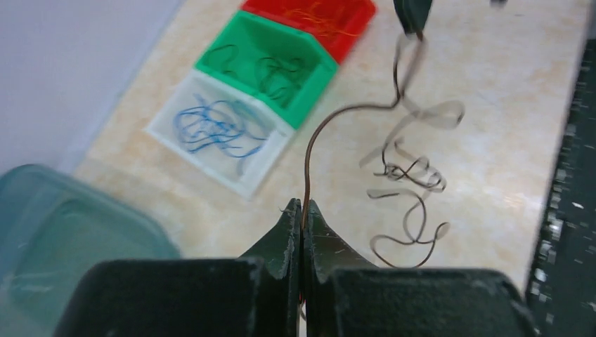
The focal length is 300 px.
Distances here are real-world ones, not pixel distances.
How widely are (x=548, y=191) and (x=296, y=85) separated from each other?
0.370 m

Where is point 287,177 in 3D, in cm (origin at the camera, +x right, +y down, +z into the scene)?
(-2.3, 1.4, 44.8)

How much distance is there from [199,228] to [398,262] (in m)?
0.286

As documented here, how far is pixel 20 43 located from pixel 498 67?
0.705 m

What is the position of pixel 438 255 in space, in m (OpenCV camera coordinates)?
(0.165, 0.106, 0.368)

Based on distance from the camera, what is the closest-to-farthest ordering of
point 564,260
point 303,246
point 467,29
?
point 303,246 < point 564,260 < point 467,29

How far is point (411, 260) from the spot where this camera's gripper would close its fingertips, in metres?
0.277

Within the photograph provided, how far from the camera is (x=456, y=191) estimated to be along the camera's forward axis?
388mm

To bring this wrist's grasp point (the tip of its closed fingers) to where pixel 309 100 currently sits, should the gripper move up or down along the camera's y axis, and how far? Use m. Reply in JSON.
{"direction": "up", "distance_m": 0.119}

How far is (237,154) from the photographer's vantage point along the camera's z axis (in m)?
0.477

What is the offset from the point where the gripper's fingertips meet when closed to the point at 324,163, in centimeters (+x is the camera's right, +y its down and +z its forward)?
(3.1, -2.7, 29.3)

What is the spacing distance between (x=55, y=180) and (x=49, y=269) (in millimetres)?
156

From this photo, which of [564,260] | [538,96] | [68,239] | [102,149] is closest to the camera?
[564,260]

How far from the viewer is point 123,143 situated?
21.43 inches

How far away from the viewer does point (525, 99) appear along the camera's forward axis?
1.335 ft

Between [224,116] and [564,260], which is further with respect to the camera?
[224,116]

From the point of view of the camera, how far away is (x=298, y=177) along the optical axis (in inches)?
17.49

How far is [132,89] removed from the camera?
586mm

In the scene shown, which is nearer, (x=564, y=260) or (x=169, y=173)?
(x=564, y=260)

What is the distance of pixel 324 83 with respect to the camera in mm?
453

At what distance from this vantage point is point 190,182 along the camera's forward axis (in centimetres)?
48.3

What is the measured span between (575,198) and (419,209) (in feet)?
0.574

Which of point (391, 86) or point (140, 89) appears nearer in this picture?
point (391, 86)

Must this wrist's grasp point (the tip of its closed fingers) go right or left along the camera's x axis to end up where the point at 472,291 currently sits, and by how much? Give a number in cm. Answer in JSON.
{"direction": "right", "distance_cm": 1.7}

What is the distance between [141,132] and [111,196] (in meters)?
0.122

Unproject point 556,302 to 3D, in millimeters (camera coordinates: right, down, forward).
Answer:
(274, 145, 324)

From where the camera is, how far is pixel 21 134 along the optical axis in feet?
1.597
